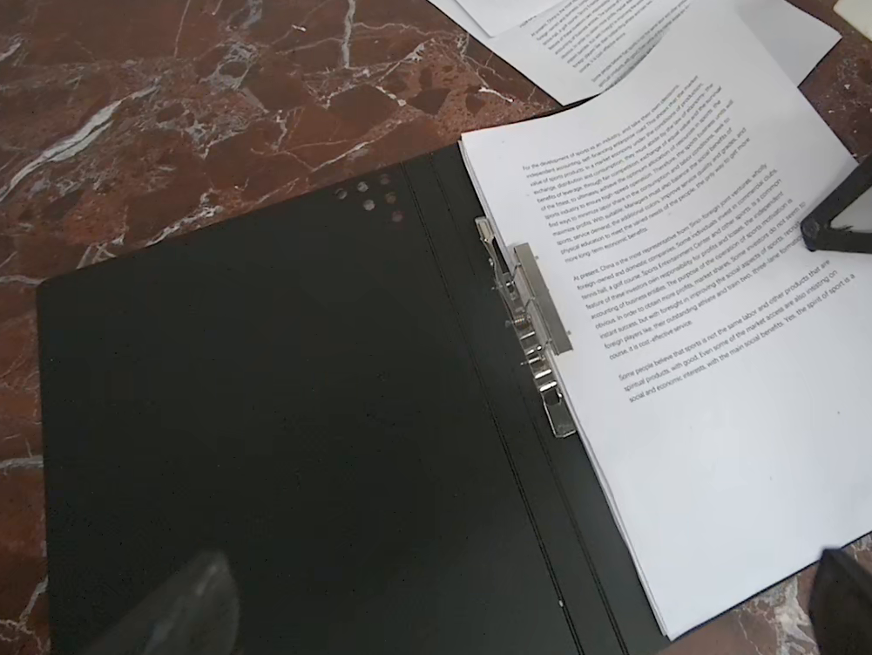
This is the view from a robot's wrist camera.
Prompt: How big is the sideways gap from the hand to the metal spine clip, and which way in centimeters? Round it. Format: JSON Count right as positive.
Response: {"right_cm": 1}

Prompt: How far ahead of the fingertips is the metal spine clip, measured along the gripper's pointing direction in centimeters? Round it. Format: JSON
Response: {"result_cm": 24}

